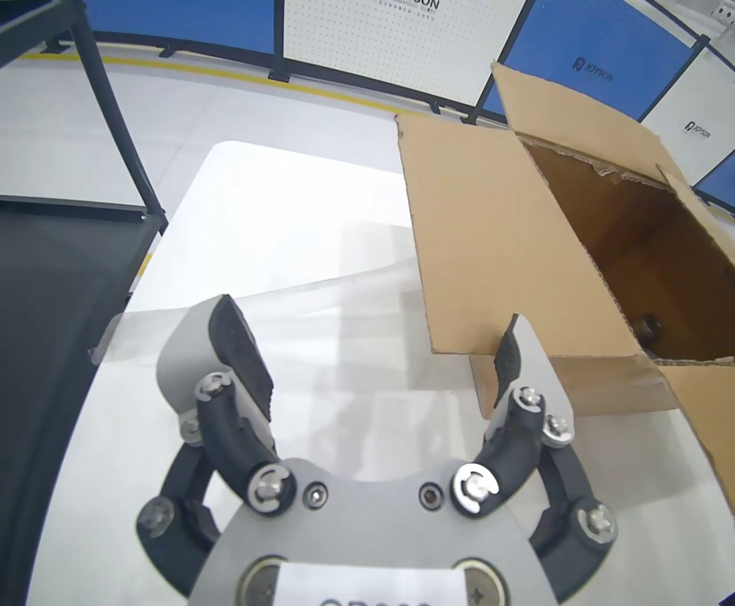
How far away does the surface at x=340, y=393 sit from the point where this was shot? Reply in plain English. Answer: The surface at x=340, y=393 is at a depth of 252 mm.
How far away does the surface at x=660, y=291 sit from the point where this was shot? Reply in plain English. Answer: The surface at x=660, y=291 is at a depth of 356 mm.
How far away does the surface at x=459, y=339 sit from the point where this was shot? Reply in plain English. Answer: The surface at x=459, y=339 is at a depth of 125 mm.
